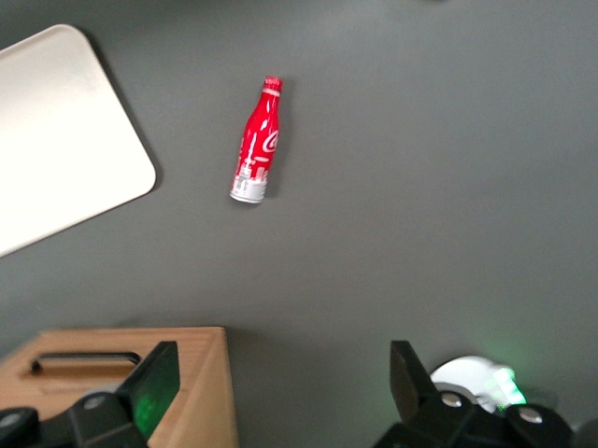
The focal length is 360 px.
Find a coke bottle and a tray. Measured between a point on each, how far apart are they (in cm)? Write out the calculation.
Coke bottle: at (257, 143), depth ≈ 52.1 cm
Tray: at (56, 131), depth ≈ 56.0 cm
Gap across the image ≈ 32.3 cm
Depth gap = 56.0 − 52.1 = 3.9 cm
Straight-line distance = √(gap across the image² + depth gap²) = √(32.3² + 3.9²) = 32.5 cm
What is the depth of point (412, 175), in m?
0.589
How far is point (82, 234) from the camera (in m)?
0.606
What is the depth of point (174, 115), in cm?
55.8
